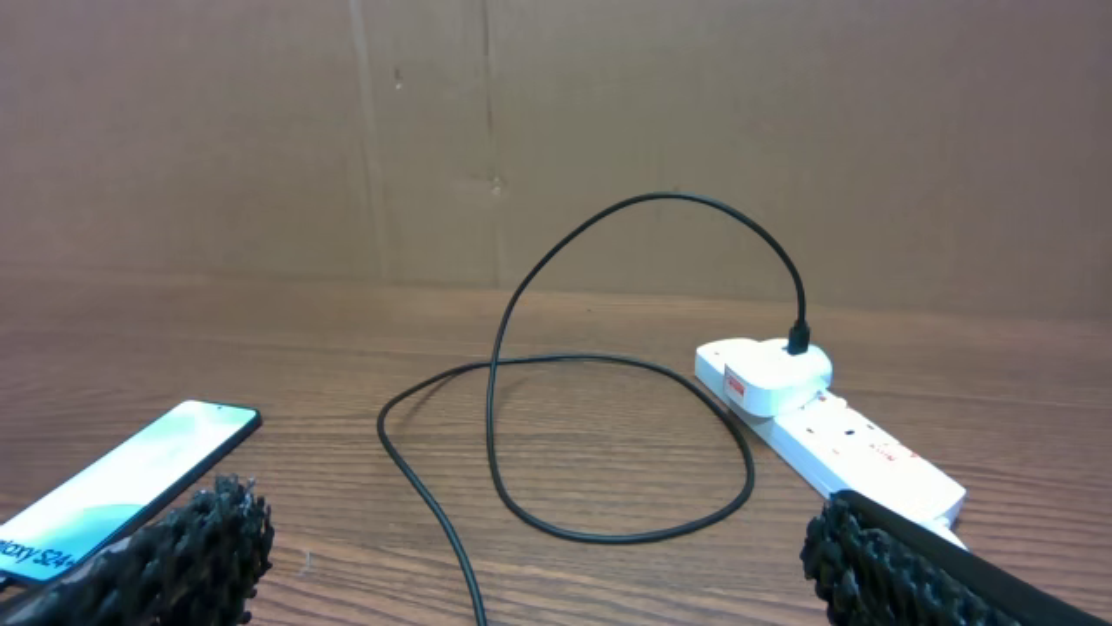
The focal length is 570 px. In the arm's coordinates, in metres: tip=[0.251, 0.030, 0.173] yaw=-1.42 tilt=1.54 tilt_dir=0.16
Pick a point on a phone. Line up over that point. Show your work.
Phone: pixel (125, 487)
Where the gripper would land: below the image
Offset right in the image ≈ -0.277 m
Offset up in the image ≈ 0.198 m
Image right, in the arm's axes = (cos(yaw), sin(yaw)) = (cos(-1.42), sin(-1.42)) = (0.150, -0.989)
Image up, in the arm's axes = (-sin(yaw), cos(yaw)) = (0.989, 0.150)
Move = offset right × image right + offset up × image up = -0.277 × (0.150, -0.989) + 0.198 × (0.989, 0.150) = (0.154, 0.304) m
New position = tip + move = (0.251, 0.030) + (0.154, 0.304) = (0.405, 0.334) m
Distance to move = √(0.154² + 0.304²) = 0.341 m
Already lined up (within 0.02 m)? 0.341 ≥ 0.02, so no
